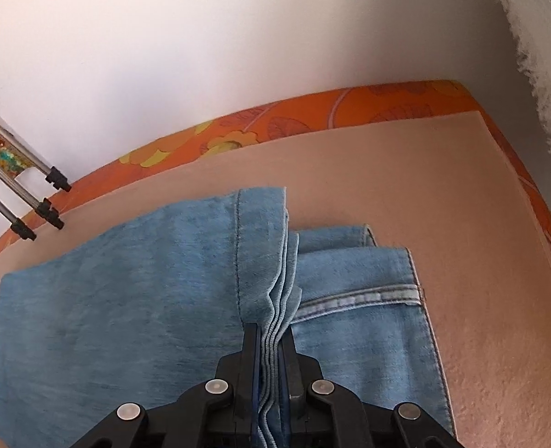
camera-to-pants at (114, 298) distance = 18.3 cm
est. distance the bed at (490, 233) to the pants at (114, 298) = 27.6 cm
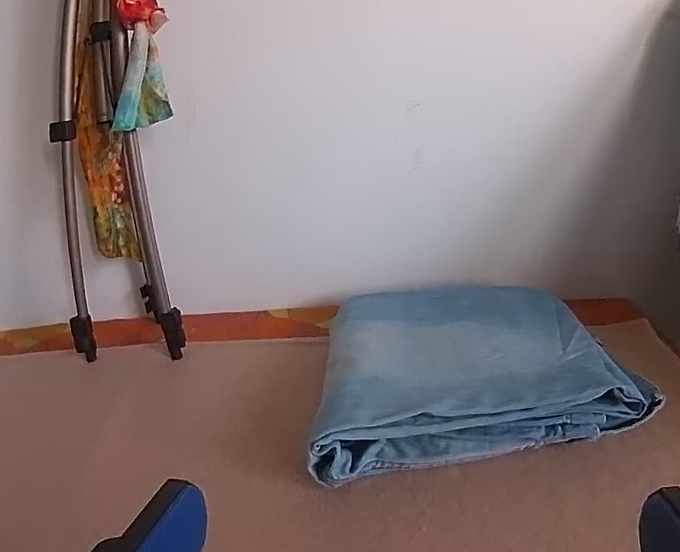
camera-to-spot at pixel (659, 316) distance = 64.9 cm
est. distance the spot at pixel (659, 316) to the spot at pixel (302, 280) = 49.9 cm
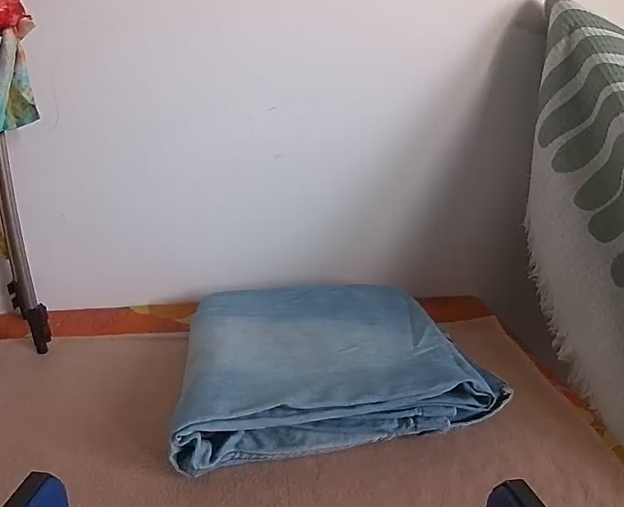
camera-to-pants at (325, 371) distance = 40.2 cm
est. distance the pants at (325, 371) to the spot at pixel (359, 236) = 26.5 cm
